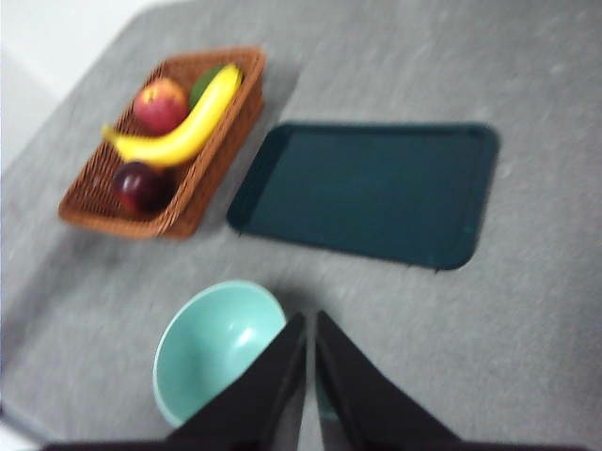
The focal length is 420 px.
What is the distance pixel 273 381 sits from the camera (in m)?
0.084

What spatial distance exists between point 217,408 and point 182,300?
396 mm

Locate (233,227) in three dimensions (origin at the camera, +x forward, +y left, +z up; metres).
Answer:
(0.473, 0.083, -0.004)

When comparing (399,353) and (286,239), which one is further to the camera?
(286,239)

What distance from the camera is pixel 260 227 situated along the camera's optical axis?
0.458 meters

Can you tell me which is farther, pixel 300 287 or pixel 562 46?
pixel 562 46

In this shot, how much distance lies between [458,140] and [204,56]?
0.356 meters

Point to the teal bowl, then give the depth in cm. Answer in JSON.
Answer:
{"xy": [219, 349], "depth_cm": 38.6}

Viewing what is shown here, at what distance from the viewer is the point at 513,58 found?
0.456m

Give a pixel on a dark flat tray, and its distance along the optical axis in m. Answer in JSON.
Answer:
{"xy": [367, 191], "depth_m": 0.432}

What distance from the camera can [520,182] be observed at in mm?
377

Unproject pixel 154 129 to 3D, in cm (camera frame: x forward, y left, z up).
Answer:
(56.2, 20.3, 12.6)

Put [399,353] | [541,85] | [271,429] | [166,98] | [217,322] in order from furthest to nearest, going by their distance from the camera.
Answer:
[166,98] > [541,85] > [217,322] > [399,353] > [271,429]

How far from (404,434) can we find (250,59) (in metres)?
0.535

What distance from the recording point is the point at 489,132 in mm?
409

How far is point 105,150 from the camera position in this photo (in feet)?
1.822

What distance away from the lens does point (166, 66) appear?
612 mm

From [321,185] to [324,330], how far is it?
0.359m

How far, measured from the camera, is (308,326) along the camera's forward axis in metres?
0.382
